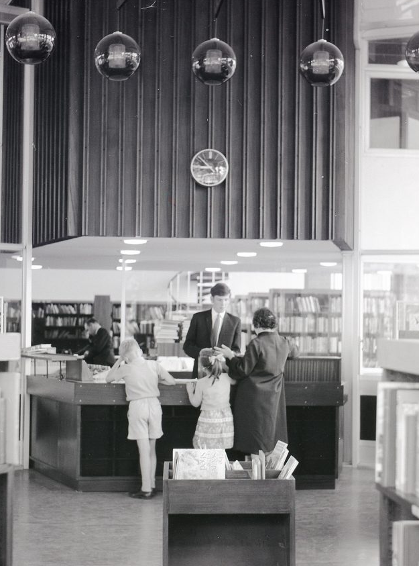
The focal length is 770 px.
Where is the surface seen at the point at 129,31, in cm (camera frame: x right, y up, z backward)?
(-80, 251, -779)

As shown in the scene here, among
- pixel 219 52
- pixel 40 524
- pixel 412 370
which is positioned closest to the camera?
pixel 412 370

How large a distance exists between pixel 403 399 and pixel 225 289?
4.67 metres

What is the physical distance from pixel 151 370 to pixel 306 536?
6.72 feet

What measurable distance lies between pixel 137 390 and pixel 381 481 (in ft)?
14.1

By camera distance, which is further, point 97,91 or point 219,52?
point 97,91

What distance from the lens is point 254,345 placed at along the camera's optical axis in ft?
20.8

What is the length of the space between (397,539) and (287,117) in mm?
5942

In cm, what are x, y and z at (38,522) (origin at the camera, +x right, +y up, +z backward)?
(-133, -186, -596)

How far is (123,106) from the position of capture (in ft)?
25.5

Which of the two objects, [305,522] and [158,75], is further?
[158,75]

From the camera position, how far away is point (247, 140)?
25.9 feet

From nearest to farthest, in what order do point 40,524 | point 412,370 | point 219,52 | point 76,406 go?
point 412,370 < point 219,52 < point 40,524 < point 76,406

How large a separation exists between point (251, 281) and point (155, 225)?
8.90ft

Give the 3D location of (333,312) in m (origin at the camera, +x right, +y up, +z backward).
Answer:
(1.47, -0.35, -9.21)

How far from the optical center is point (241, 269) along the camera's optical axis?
1025 cm

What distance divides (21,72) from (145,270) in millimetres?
2911

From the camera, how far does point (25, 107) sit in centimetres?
887

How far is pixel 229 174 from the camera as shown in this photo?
786cm

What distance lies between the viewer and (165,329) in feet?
32.8

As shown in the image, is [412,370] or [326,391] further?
[326,391]

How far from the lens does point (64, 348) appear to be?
43.1ft

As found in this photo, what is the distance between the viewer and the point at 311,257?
953 cm
